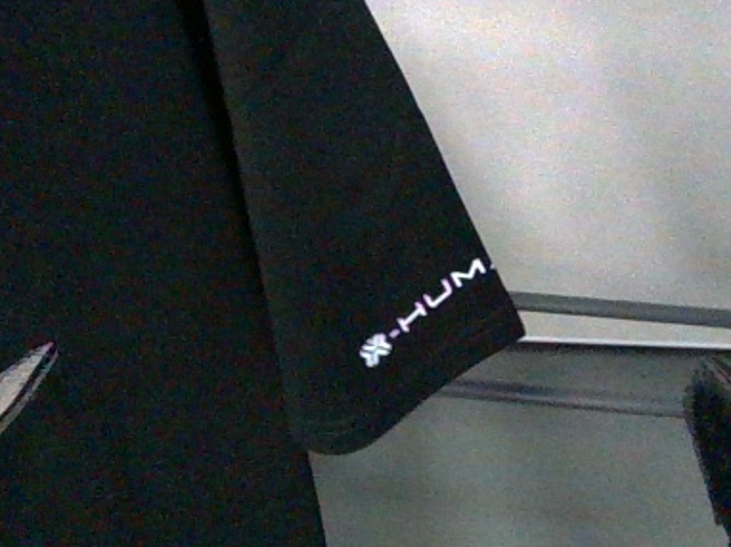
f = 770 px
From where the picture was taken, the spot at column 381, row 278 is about 29.6 cm away.
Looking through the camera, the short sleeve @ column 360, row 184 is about 27.8 cm away.
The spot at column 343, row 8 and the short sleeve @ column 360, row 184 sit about 6.4 cm from each other.
